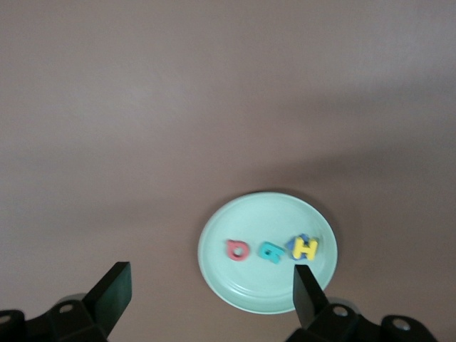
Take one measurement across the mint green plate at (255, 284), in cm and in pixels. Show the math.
True size: about 19.7 cm
Edges: (212, 289), (321, 215)
Size in pixels = sqrt((321 - 212)^2 + (289 - 215)^2) = 132 px
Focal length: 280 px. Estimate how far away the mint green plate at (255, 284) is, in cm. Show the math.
Depth = focal length * true size / size in pixels = 280 * 19.7 / 132 = 41.8 cm
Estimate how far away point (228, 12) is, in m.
0.34
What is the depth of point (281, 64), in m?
0.36
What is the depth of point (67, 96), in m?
0.38
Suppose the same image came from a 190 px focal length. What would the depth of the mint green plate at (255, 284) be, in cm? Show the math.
Depth = focal length * true size / size in pixels = 190 * 19.7 / 132 = 28.4 cm
